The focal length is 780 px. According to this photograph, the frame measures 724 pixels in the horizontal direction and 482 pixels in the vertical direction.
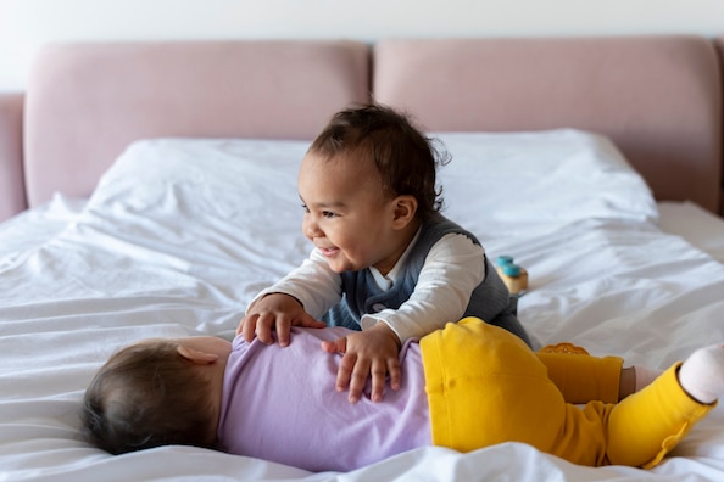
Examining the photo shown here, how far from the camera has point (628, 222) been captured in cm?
183

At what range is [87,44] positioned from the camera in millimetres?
2316

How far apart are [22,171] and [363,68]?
108 centimetres

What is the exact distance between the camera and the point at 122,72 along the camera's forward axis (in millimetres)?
2254

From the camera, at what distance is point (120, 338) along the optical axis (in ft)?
4.07

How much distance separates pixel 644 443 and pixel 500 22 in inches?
66.6

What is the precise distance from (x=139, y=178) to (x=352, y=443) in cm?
125

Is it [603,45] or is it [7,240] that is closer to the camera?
[7,240]

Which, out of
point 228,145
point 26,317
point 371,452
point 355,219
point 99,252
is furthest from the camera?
point 228,145

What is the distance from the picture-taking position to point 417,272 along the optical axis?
3.76 feet

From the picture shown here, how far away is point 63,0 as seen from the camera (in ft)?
7.80

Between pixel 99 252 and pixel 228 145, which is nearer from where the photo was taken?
pixel 99 252

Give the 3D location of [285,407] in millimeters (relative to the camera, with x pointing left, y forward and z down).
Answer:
(91, 930, 198)

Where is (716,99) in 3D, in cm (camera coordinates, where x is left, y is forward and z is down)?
(-100, 221, -40)

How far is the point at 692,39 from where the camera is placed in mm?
2212

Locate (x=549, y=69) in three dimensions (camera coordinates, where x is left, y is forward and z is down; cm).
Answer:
(-52, 218, -48)

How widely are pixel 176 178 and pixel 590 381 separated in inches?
48.8

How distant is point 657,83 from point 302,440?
66.2 inches

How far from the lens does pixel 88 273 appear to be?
157 centimetres

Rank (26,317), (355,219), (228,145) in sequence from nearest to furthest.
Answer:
1. (355,219)
2. (26,317)
3. (228,145)

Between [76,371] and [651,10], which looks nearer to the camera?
[76,371]

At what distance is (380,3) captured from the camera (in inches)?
92.4

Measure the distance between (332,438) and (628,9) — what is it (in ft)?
6.07
